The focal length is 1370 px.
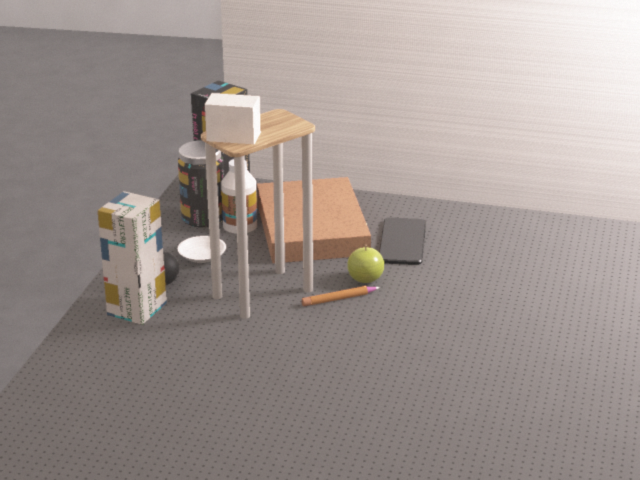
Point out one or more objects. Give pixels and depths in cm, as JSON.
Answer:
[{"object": "block", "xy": [232, 118], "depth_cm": 200.1}, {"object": "jar", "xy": [197, 183], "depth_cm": 234.8}]

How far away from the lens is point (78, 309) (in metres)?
2.159

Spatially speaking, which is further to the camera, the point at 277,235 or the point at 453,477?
the point at 277,235

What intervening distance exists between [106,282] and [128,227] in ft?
0.391

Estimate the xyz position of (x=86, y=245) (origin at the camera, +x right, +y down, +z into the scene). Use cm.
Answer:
(-63.7, 1.5, 372.4)

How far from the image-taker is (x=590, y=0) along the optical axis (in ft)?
8.350

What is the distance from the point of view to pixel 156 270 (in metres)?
2.121

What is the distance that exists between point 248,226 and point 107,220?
0.376 meters

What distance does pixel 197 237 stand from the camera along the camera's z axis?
2327 millimetres

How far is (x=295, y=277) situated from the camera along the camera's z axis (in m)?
2.243

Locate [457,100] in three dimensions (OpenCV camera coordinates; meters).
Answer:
(0.273, -0.277, 2.709)

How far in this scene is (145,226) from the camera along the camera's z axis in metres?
2.063

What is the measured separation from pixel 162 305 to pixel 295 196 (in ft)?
1.217

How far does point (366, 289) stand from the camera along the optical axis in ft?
7.172

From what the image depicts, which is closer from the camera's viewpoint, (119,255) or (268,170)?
(119,255)

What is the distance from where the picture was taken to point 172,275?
86.49 inches

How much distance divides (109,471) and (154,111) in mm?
2829

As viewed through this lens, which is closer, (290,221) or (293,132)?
(293,132)
